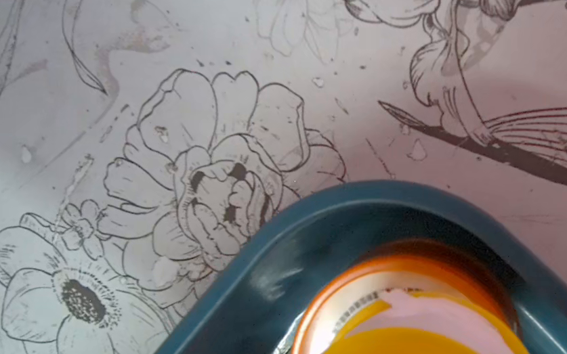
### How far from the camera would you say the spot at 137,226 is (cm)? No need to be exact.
22 centimeters.

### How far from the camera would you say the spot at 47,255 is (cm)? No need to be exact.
24 centimeters.

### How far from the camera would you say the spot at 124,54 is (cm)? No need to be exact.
22 centimeters.

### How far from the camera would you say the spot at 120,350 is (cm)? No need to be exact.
23 centimeters.

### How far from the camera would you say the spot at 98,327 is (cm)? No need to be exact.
23 centimeters.

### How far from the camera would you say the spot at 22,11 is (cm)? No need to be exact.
24 centimeters.

